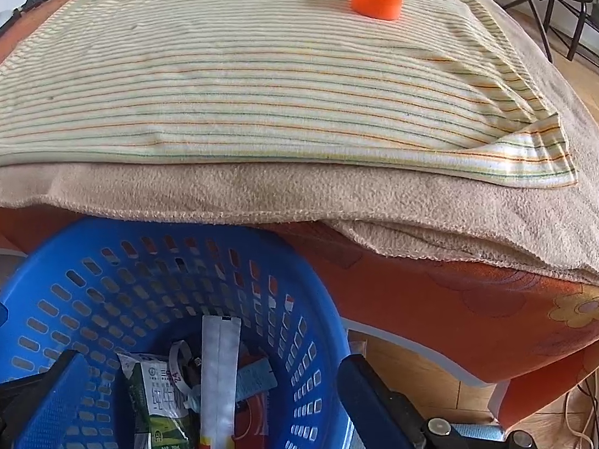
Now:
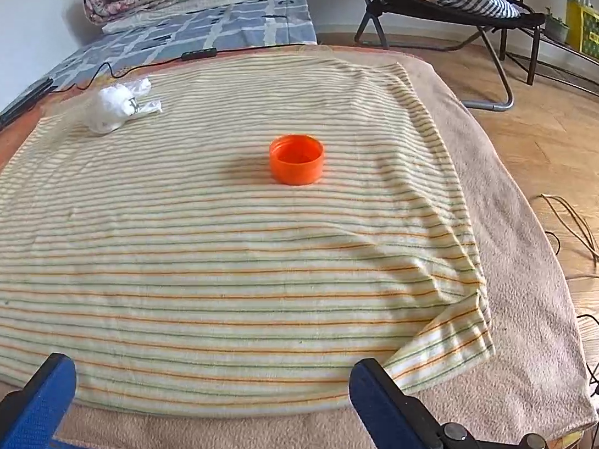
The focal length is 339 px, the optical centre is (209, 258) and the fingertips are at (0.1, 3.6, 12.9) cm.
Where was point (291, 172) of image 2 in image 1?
[374, 2]
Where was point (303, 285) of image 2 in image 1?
[400, 75]
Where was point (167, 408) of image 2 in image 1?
[269, 151]
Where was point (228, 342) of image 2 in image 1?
[331, 103]
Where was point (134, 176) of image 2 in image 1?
[207, 1]
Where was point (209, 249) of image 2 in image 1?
[299, 40]
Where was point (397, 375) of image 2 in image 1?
[506, 157]
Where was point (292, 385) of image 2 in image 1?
[409, 146]
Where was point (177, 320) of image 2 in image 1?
[270, 84]
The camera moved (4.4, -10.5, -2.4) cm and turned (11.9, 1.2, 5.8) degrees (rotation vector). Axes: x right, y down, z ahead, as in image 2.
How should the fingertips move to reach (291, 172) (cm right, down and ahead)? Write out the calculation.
In image 1: (374, 2)
Lens distortion: too large to triangulate
Depth ≈ 25.8 cm
Right of the camera ≈ 6.5 cm
Down from the camera ≈ -6.9 cm
From the fingertips = (right, down, depth) - fingertips = (6.5, -6.9, 25.8) - (0.1, 3.6, 12.9) = (6.4, -10.5, 12.9) cm
Between the fingers? no
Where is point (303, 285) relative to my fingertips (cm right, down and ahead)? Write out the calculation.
In image 1: (400, 75)
Lens distortion: too large to triangulate
Depth ≈ 21.0 cm
Right of the camera ≈ 6.0 cm
Down from the camera ≈ 1.7 cm
From the fingertips = (right, down, depth) - fingertips = (6.0, 1.7, 21.0) - (0.1, 3.6, 12.9) = (5.9, -1.9, 8.1) cm
Between the fingers? no
